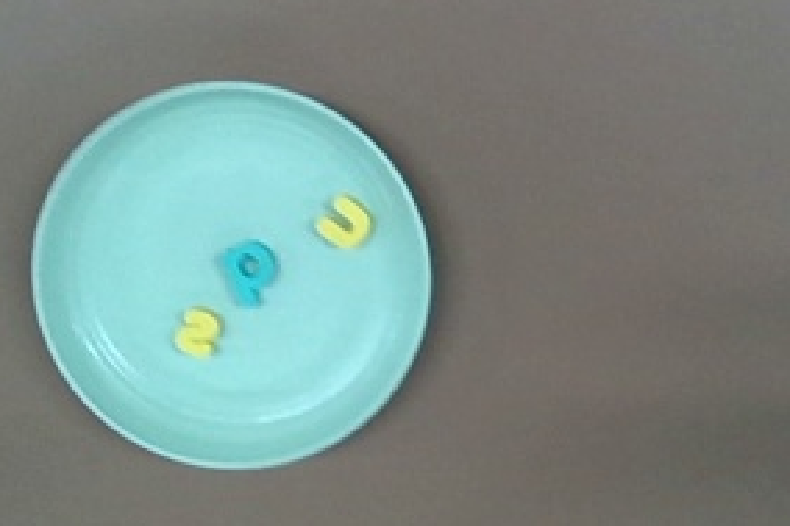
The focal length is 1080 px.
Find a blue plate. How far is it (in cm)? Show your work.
Pixel: (235, 340)
Edge pixels: (34, 275), (429, 275)
Size in the image = 429 - 34 = 395 px
Real size ≈ 19.7 cm
Depth = focal length × real size / size in the image = 1080 × 19.7 / 395 = 53.9 cm
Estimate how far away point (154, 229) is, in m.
0.551
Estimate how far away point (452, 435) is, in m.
0.581
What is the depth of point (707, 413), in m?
0.584
